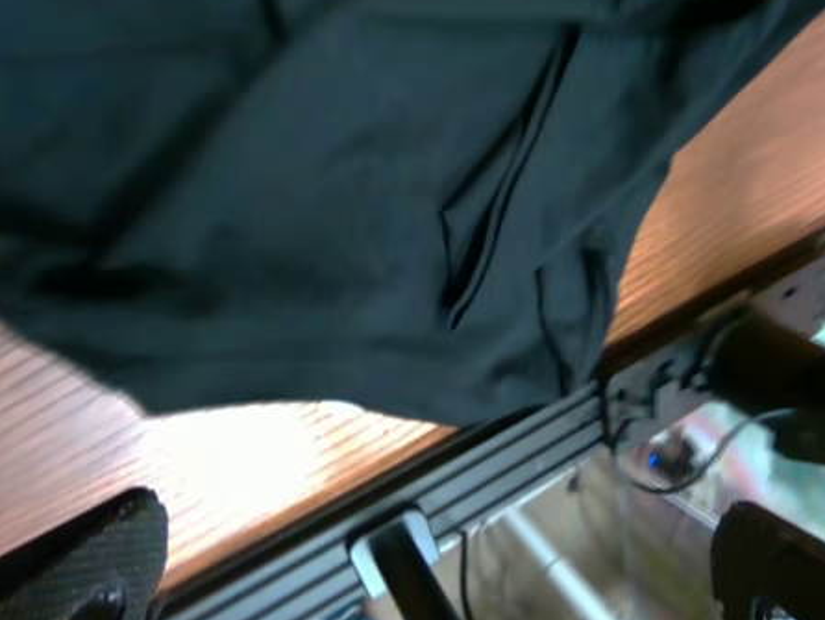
[request] How much do the fingers need to go left or right to get in line with the black rail at [554, 459]?
[reply] 70 millimetres to the right or so.
[request] Along the tool's pointing axis, how far past the tip is the black rail at [554, 459]?
[reply] Estimated 230 millimetres.
